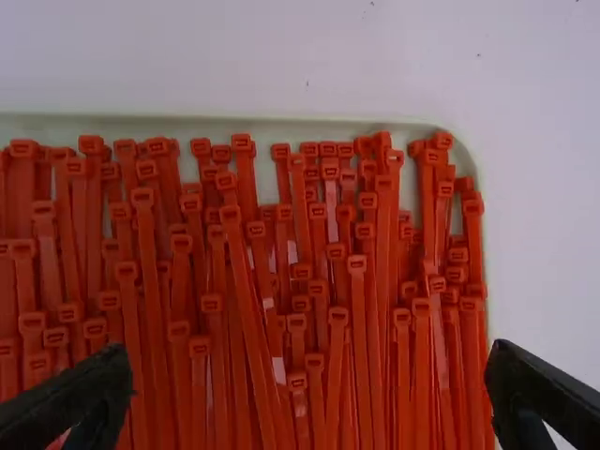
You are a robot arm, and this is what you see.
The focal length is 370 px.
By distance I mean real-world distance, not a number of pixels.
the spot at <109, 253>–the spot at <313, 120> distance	11.5 centimeters
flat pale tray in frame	Yes
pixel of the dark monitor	Dark monitor not visible
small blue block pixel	Not found
